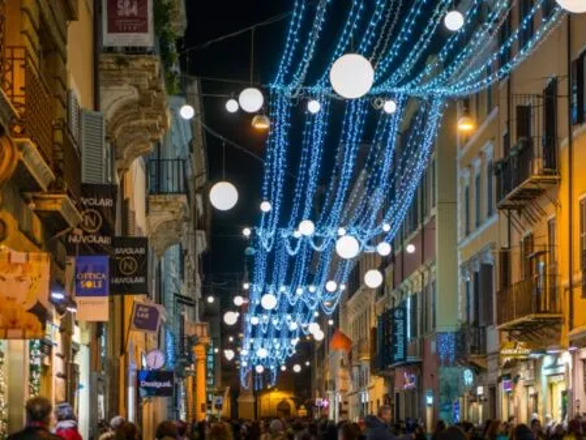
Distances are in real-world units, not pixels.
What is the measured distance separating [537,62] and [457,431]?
56.0 ft

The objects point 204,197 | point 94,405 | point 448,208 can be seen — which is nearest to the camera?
point 94,405

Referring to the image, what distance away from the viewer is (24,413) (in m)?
17.4

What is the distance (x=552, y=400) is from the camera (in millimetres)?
34325

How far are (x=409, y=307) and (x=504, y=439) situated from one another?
35.1 metres

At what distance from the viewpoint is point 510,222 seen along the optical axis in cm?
3777

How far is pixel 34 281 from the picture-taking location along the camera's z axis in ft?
49.6

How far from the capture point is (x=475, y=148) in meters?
43.8

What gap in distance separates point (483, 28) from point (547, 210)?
7449mm

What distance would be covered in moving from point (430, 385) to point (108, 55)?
30450 mm

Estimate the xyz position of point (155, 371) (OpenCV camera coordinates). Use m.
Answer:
(-2.89, 3.20, 33.85)

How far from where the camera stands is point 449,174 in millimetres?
50436

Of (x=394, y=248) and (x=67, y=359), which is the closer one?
(x=67, y=359)

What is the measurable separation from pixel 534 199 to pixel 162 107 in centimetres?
1026

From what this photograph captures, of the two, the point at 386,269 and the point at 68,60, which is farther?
the point at 386,269

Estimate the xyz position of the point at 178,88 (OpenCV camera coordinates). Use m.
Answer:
(-2.42, -2.78, 33.84)

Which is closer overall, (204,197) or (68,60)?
(68,60)

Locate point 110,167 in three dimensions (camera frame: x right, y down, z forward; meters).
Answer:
(-3.11, -0.89, 27.32)

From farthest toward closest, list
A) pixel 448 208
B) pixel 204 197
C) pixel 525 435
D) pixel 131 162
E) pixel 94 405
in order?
pixel 204 197 > pixel 448 208 > pixel 131 162 > pixel 94 405 > pixel 525 435

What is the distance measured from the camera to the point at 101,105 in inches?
1033

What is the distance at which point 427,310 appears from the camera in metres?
54.3

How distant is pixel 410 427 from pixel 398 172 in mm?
25733

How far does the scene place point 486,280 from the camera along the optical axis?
139 feet
